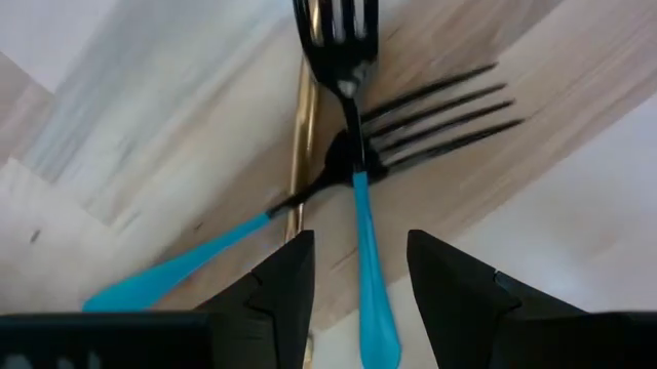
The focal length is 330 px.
In image coordinates, must the gold utensil located at <301, 133> move up or down to reach the blue-handled fork located at <365, 269>? down
Say right or left: where are the gripper jaws relative to the gold utensil located at <301, 133> in the photo? right
Hey, if I nudge the gripper 0.94 inches forward, are the fingertips going to end up short of the gold utensil located at <301, 133>? Return a boolean. false
